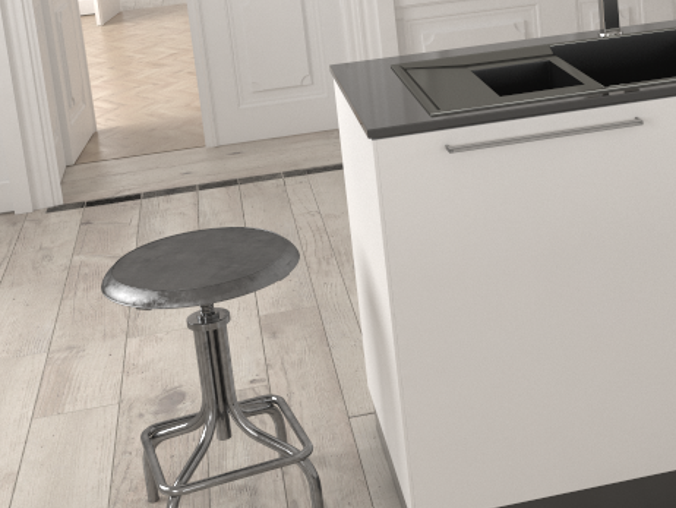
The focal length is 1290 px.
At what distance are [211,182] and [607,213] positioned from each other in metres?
3.10

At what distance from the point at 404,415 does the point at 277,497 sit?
0.56 metres

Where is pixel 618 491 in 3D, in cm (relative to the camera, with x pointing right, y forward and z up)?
(56, 264, -47)

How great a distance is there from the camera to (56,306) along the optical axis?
4253 millimetres

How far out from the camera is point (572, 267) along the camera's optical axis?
8.10ft

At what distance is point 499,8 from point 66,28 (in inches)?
78.4

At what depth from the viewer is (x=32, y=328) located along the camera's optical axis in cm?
410

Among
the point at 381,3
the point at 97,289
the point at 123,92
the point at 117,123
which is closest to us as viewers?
the point at 97,289

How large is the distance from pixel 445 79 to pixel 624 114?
438mm

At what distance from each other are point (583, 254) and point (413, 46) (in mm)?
2939

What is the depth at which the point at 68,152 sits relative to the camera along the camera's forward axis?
230 inches

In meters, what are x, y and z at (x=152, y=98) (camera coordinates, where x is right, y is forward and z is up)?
(-0.98, 7.00, 0.83)

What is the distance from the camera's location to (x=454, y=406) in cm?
253

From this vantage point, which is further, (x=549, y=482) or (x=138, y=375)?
(x=138, y=375)

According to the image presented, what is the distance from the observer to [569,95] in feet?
7.86

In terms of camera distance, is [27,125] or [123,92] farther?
[123,92]

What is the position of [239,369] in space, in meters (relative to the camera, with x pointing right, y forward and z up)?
(-0.26, 3.62, -0.30)

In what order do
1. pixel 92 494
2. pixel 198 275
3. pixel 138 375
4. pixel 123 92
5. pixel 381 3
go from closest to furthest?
pixel 198 275 < pixel 92 494 < pixel 138 375 < pixel 381 3 < pixel 123 92

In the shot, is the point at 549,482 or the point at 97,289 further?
the point at 97,289

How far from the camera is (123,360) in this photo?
379 centimetres

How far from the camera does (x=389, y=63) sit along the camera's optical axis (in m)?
2.86

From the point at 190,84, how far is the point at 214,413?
15.2 ft

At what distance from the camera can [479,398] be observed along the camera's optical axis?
2.53 metres
